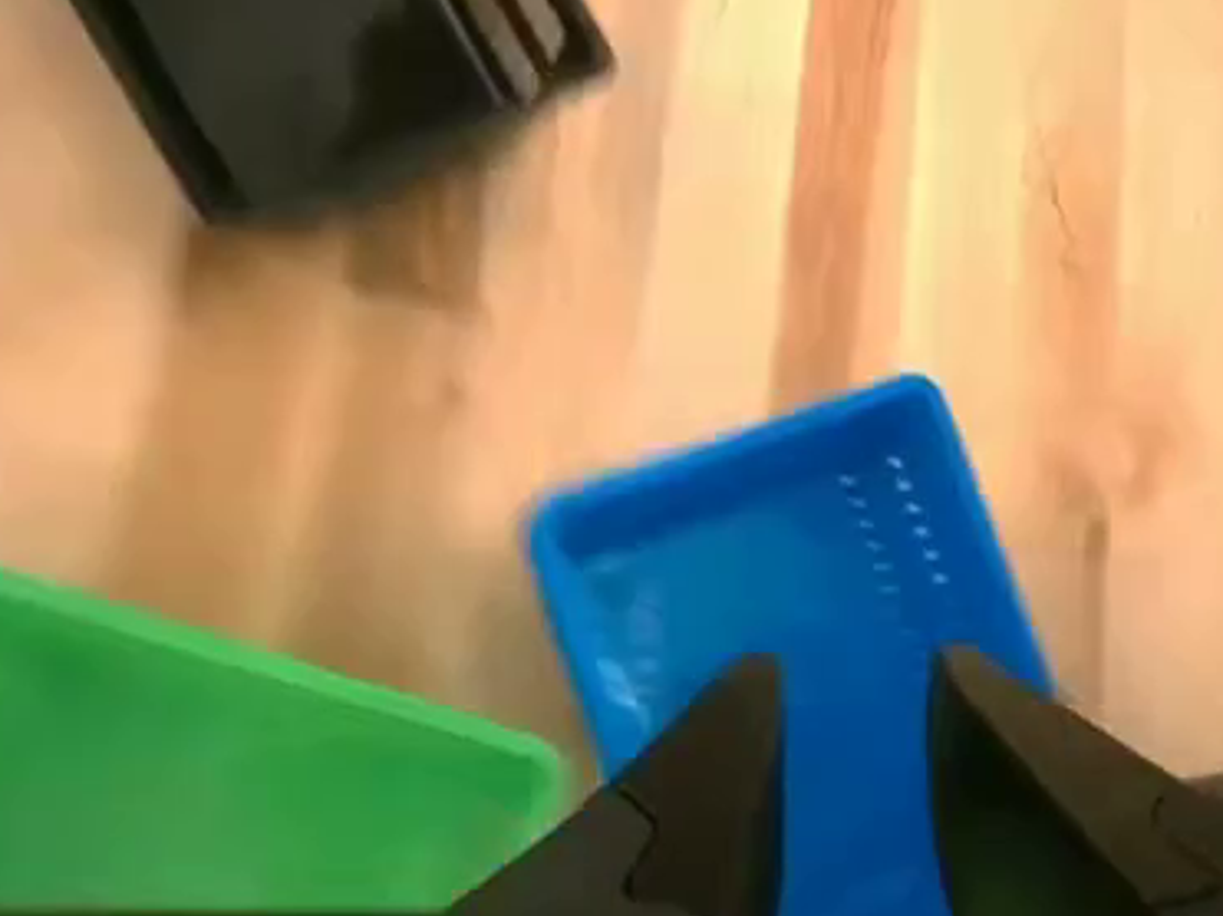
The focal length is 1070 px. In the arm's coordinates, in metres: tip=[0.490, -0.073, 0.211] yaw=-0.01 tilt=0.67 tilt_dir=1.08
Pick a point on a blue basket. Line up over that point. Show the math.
Blue basket: pixel (796, 542)
Spot straight below the gripper: (529, 728)
Gap right in the image ≈ 0.077 m
Gap up in the image ≈ 0.058 m
Image right, in the arm's axes = (cos(yaw), sin(yaw)) = (cos(-0.01), sin(-0.01)) = (1.000, -0.010)
Image up, in the arm's axes = (-sin(yaw), cos(yaw)) = (0.010, 1.000)
Move = gap right × image right + gap up × image up = 0.077 × (1.000, -0.010) + 0.058 × (0.010, 1.000) = (0.078, 0.057) m
Goal = tip + move = (0.490, -0.073) + (0.078, 0.057) = (0.568, -0.016) m
Distance to move = √(0.078² + 0.057²) = 0.097 m
Lined up before the move (within 0.02 m)? 0.097 ≥ 0.02, so no
